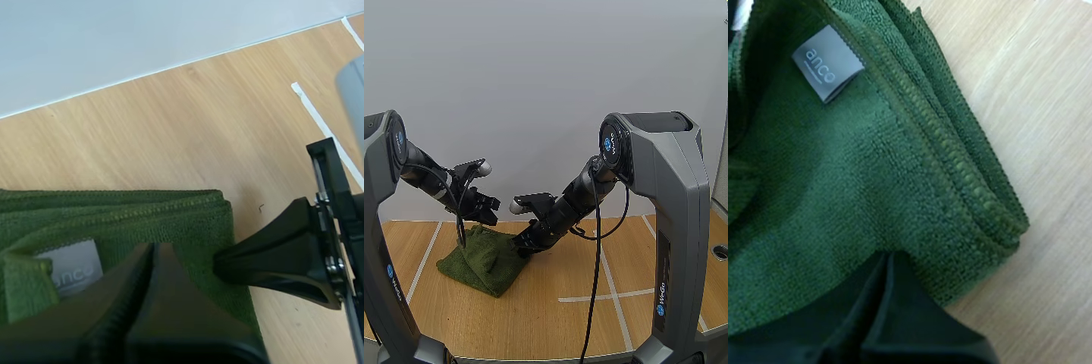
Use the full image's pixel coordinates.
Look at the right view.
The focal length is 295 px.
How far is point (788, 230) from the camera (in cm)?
12.7
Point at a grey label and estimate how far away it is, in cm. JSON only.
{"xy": [827, 64], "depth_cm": 13.2}
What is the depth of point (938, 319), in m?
0.064
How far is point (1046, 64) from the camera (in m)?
0.143
